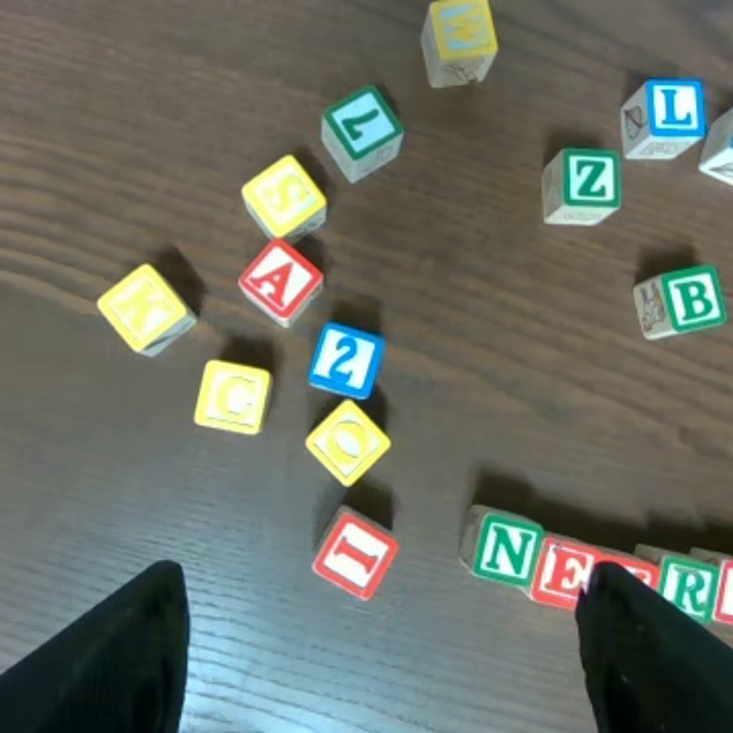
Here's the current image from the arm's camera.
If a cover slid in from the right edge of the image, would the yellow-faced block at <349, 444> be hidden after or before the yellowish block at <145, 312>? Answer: before
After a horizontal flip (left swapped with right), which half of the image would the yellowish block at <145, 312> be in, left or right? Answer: right
